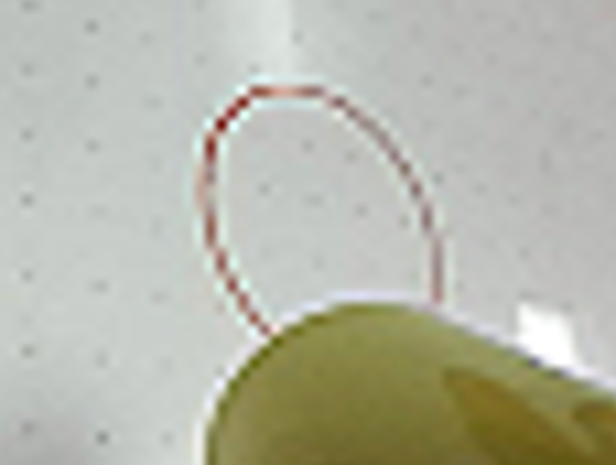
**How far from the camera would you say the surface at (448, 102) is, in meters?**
about 0.484 m

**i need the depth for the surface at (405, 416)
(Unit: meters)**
about 0.137 m

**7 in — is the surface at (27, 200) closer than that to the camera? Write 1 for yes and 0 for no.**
0

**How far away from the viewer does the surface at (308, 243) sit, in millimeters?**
about 394 mm

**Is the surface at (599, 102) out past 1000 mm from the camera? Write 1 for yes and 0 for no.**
0

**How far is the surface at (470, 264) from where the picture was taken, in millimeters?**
about 456 mm

